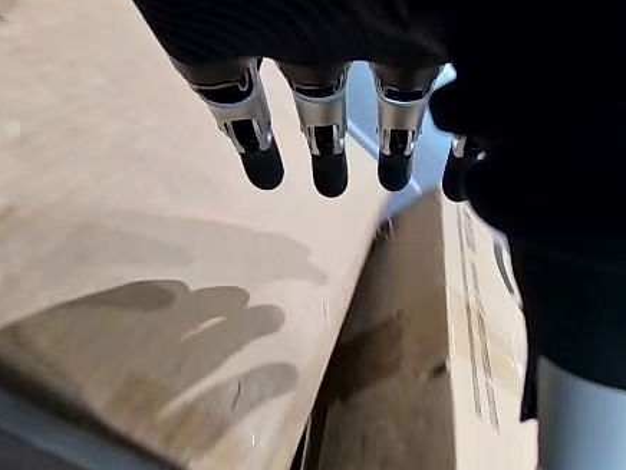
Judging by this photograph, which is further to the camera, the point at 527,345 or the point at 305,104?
the point at 305,104

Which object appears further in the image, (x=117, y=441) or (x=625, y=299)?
(x=117, y=441)

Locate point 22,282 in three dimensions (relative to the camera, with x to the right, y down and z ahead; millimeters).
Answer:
(-72, 12, 119)

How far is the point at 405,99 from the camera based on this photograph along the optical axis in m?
0.143

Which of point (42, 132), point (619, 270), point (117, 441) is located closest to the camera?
point (619, 270)

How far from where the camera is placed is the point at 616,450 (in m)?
0.055

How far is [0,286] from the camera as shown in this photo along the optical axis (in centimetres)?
11.6

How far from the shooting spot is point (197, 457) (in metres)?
0.118

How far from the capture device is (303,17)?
3.09 inches

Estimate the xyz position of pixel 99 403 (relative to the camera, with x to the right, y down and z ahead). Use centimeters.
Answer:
(-5.3, 4.2, 11.3)

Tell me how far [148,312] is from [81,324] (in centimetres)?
1.9

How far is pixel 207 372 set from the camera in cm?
13.6

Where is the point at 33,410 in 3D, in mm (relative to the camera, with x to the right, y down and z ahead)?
(-66, 42, 109)

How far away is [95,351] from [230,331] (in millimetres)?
43

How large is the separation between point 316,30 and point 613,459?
0.080 m

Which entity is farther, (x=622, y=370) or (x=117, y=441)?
(x=117, y=441)

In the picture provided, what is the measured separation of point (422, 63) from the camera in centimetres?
9.8

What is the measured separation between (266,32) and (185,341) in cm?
9.2

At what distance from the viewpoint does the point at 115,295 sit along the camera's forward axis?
134mm

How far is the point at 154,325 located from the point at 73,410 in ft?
0.103

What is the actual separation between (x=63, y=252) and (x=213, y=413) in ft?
0.201

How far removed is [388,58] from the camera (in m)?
0.092

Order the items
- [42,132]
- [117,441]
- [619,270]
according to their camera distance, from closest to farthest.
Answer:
[619,270] < [117,441] < [42,132]
